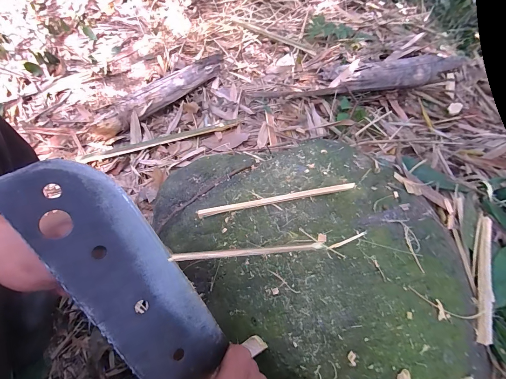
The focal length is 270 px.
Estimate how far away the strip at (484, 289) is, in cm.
39.4
